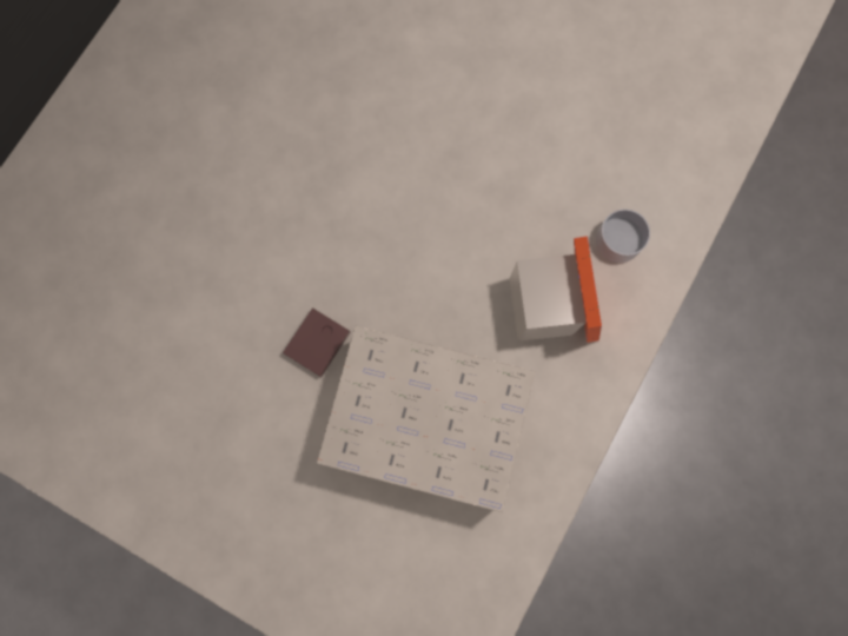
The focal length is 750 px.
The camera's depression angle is 78°.
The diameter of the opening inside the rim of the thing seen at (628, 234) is 62 mm.
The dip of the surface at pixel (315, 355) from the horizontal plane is 0°.
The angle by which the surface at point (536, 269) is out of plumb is 90°.
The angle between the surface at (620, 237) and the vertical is 90°.
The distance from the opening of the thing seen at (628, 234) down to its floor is 30 mm.
